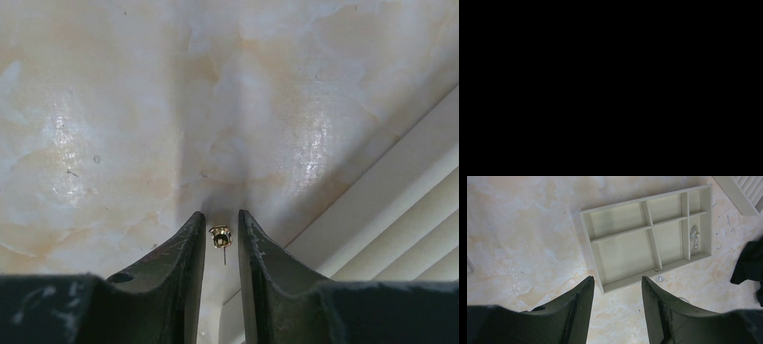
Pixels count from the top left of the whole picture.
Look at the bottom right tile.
How much further along its pointing direction must the tool tip go to reach the level of the tray at pixel (587, 235)?
A: 2.1 cm
B: 16.9 cm
C: 8.5 cm
D: 4.3 cm
Answer: C
Tell me whether the tray at pixel (587, 235) is left or right of the end effector.
A: right
B: left
Answer: B
